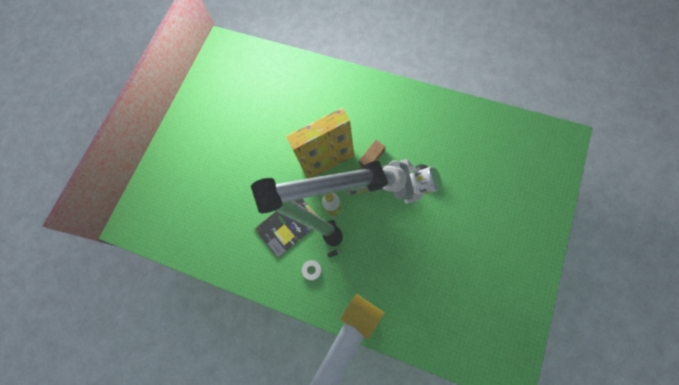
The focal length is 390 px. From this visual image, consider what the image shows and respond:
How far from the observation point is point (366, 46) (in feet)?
7.997

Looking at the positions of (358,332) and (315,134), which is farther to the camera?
(315,134)

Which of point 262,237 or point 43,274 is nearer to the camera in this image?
point 262,237

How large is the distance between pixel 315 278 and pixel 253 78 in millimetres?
893

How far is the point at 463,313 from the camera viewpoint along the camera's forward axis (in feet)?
4.294

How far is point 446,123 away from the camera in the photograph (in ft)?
4.992

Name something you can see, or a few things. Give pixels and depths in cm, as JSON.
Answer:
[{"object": "bottle", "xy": [331, 204], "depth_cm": 131.8}, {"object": "can", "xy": [426, 180], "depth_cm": 112.5}, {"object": "box", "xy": [372, 153], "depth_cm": 146.3}]

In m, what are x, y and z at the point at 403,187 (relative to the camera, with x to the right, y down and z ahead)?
(0.175, -0.014, 1.049)

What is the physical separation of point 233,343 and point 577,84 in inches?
94.00

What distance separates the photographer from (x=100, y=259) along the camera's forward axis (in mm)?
2167

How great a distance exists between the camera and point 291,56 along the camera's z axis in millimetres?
1677

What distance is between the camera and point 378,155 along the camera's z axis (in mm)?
1460

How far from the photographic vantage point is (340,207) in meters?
1.396

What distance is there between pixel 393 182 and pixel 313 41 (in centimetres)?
177.0

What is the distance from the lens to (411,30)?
244.6 cm

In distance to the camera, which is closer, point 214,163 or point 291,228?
point 291,228

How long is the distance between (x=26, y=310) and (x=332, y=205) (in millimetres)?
1959

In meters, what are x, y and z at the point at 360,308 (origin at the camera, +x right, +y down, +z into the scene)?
(0.036, 0.194, 0.647)
